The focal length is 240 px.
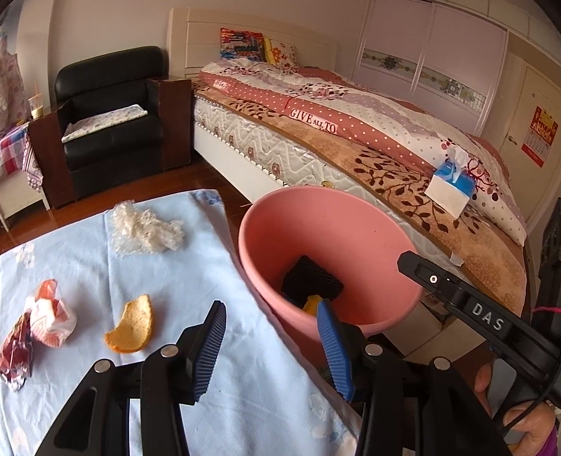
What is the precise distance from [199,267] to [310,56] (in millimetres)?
2507

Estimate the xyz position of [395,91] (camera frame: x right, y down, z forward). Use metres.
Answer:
(1.391, -1.671, 2.280)

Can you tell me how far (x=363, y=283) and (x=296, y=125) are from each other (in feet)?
1.746

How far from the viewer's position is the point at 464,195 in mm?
391

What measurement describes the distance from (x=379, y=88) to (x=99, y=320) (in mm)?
3268

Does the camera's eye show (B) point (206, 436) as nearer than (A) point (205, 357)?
No

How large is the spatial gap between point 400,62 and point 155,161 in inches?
110.65

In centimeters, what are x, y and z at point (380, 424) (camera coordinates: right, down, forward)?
(2.7, 5.0, 4.2)

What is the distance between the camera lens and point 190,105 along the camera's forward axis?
1130 mm

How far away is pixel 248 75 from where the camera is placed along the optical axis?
3.435ft

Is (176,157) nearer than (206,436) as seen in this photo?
No

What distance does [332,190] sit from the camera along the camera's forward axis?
0.347 metres

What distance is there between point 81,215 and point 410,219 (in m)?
1.385

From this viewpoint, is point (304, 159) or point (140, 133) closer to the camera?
point (304, 159)

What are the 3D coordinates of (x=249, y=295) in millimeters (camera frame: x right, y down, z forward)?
(-29, 65, 219)

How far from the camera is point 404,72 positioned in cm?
208.1

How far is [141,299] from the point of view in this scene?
190 millimetres

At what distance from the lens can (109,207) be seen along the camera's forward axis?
0.988 metres

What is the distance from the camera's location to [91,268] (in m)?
0.213

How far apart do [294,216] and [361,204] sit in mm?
104

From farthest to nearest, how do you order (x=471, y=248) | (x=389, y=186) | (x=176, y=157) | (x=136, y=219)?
(x=176, y=157)
(x=389, y=186)
(x=471, y=248)
(x=136, y=219)

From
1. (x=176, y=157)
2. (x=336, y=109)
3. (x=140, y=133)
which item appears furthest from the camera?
(x=176, y=157)

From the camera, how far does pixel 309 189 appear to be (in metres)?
0.340
